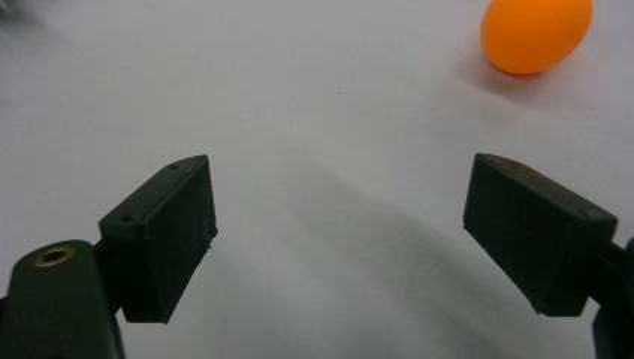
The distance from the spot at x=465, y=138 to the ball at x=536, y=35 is 4.8 cm.
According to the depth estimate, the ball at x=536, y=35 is 12.9 cm from the camera.
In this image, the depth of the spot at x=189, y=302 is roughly 13.6 cm.
